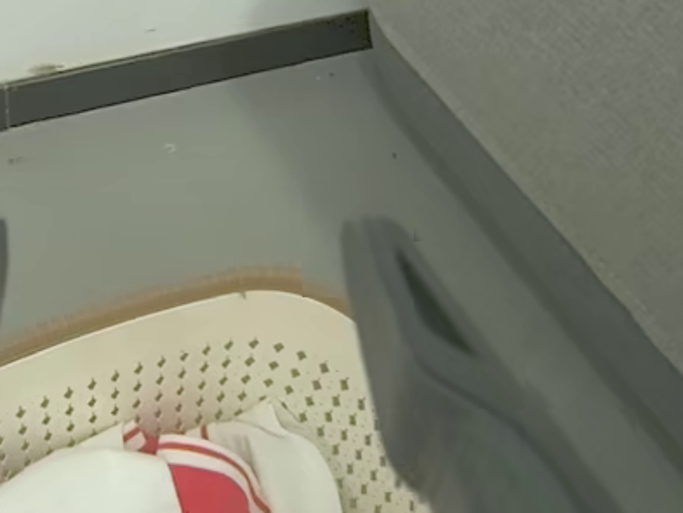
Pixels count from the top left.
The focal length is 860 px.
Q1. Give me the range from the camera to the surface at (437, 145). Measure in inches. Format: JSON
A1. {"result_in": 24.4}

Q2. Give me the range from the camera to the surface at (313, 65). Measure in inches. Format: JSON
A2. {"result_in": 28.0}

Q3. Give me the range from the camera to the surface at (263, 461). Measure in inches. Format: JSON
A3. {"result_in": 17.1}

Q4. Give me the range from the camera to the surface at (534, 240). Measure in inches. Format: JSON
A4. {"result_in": 22.0}

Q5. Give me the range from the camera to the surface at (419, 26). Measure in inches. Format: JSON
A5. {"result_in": 22.0}

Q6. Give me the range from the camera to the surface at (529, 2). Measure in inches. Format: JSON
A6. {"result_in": 18.6}

